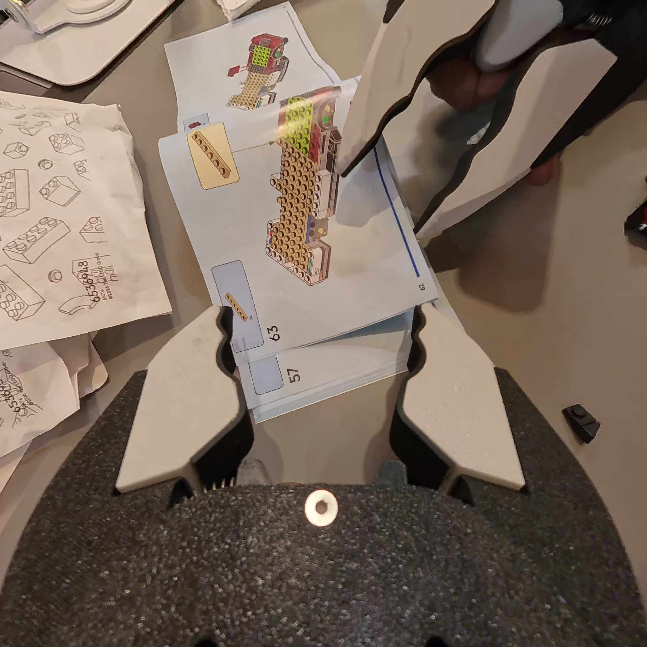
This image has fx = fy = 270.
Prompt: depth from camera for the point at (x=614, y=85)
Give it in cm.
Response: Depth: 10.6 cm.

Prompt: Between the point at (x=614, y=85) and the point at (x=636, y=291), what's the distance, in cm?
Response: About 10.9 cm, straight-line.

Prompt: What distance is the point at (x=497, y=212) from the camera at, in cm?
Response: Estimated at 17.8 cm.

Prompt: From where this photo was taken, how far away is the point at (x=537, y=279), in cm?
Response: The depth is 16.2 cm.

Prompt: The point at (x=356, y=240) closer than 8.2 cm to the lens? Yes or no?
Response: No.

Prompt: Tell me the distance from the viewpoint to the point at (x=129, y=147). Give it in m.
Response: Its depth is about 0.193 m.

